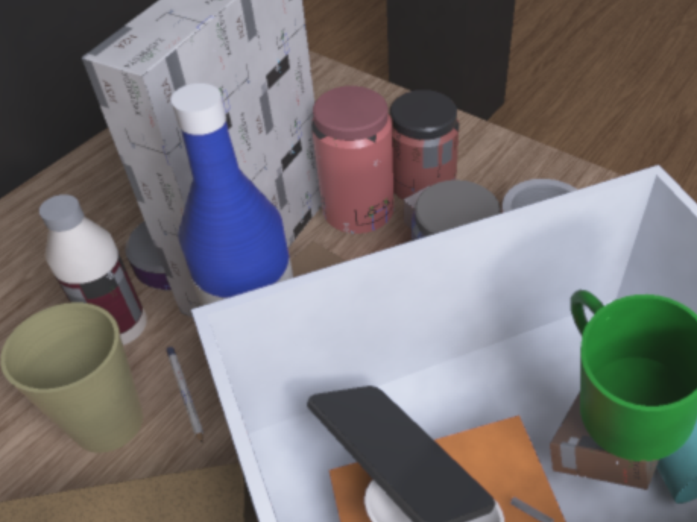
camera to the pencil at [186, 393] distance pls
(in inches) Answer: 27.2 in
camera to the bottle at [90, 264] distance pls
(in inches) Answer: 26.1 in
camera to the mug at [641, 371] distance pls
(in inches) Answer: 21.0 in
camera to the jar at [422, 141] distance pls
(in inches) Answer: 30.7 in
